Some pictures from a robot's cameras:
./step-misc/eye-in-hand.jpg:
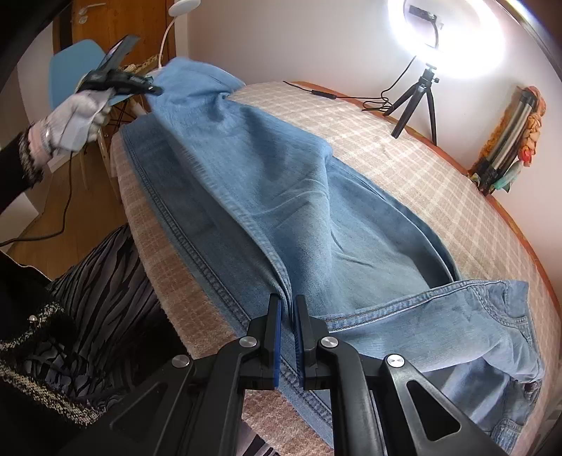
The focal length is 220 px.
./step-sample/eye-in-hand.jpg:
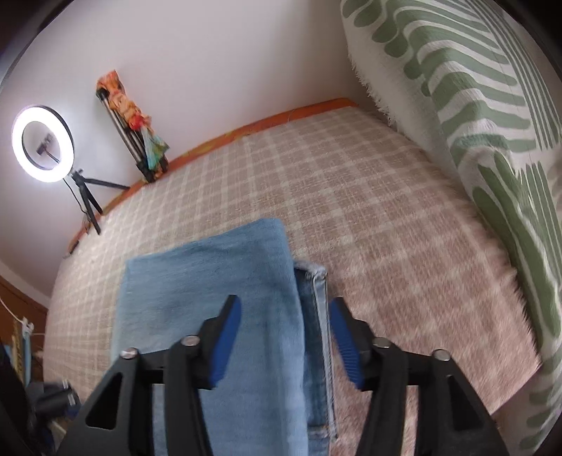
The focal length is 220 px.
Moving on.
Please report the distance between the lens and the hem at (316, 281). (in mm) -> 166
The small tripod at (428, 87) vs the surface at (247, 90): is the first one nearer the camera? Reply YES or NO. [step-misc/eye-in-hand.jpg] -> YES
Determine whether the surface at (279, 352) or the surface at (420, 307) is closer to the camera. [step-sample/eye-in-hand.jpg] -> surface at (279, 352)
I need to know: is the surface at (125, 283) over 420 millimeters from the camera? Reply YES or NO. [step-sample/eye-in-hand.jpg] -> NO
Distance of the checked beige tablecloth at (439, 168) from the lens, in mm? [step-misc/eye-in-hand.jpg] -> 330
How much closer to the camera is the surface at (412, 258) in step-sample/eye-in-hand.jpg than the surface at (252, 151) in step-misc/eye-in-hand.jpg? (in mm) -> 60
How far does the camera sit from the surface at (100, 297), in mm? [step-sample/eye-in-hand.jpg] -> 296
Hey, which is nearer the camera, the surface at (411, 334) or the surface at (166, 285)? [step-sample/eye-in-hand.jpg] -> surface at (411, 334)
